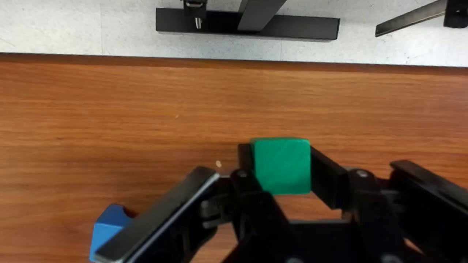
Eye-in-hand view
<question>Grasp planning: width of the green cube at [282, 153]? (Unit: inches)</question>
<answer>1.2 in</answer>
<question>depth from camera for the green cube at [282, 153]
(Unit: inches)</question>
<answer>5.6 in</answer>
